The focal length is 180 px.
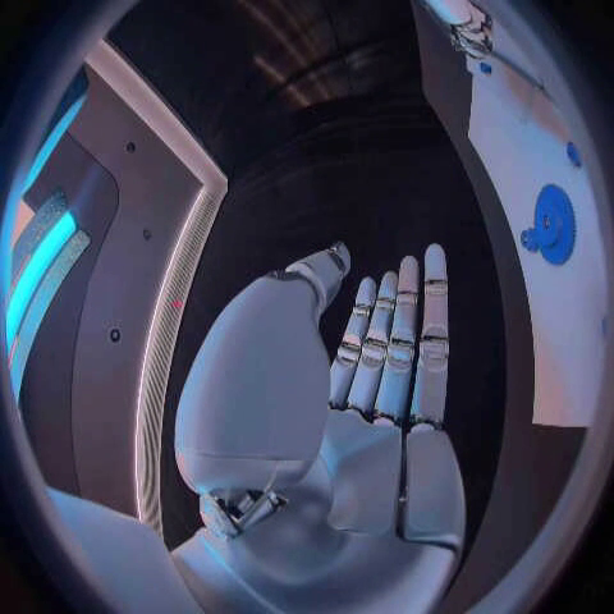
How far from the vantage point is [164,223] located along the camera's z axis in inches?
37.82

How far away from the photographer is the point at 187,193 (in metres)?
1.078

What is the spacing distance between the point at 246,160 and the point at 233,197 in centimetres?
29.7

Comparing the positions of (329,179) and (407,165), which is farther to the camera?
(329,179)

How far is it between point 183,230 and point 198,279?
0.360 metres

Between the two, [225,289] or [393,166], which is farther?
[225,289]

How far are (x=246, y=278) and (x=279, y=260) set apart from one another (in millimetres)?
208

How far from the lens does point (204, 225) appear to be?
3.913ft

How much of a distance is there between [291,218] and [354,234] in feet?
1.146

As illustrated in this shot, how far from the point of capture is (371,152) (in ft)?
2.310

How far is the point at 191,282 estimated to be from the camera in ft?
3.731

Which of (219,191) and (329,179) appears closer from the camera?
(329,179)

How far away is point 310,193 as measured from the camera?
0.807m

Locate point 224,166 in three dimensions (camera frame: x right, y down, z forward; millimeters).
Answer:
(-765, -1005, 1252)

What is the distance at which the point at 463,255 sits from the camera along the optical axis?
1.405 feet

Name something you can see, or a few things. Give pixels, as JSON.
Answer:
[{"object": "blue toothed disc", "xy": [553, 224]}]

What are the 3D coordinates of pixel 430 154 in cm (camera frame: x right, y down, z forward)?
(55.4, -56.4, 56.3)

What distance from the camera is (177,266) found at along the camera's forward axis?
3.451 ft
